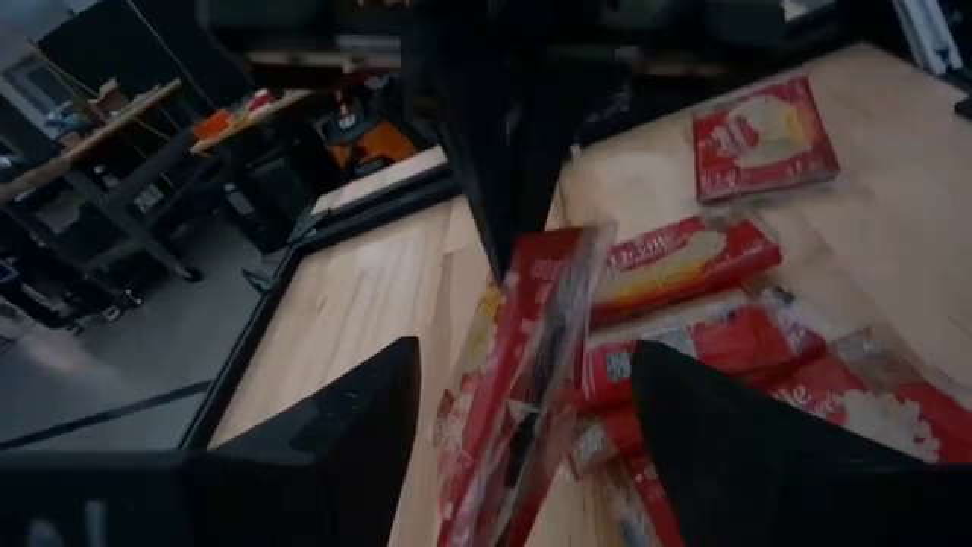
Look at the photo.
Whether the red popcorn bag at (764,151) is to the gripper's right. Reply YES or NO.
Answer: YES.
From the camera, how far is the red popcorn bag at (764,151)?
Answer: Close to 415 mm.
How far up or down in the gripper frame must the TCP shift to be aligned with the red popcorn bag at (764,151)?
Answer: Jog 15 mm up.
